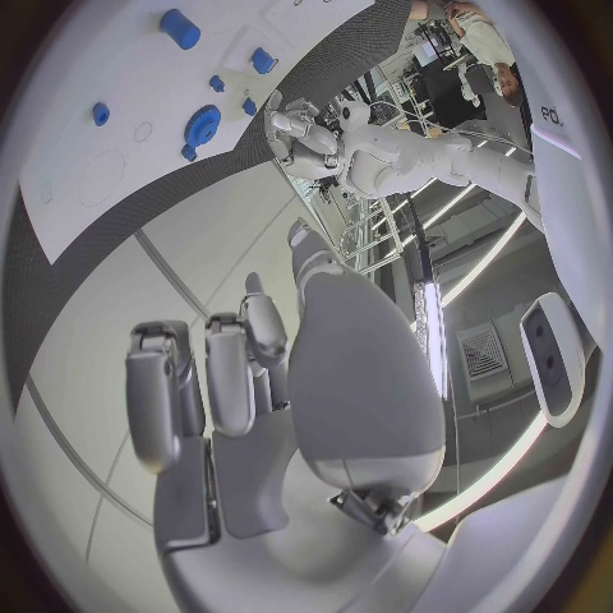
<question>How far apart are the spot at pixel (x=281, y=254) and the spot at pixel (x=427, y=242) in real space, point to point (centimetres)? Tell me briefly.</question>
<answer>Around 108.4 centimetres.</answer>
<question>Distance of the spot at pixel (x=199, y=243) relative to the spot at pixel (x=229, y=257) (centimetres)? Tell me briefly.</question>
<answer>Estimated: 23.2 centimetres.</answer>
<question>Do you think the spot at pixel (x=179, y=244) or the spot at pixel (x=229, y=257) is closer to the camera? Answer in a sentence.</question>
<answer>The spot at pixel (x=179, y=244) is the nearer one.</answer>
<question>Is the spot at pixel (x=164, y=272) nearer the camera than the spot at pixel (x=281, y=254) is?</question>
<answer>yep</answer>
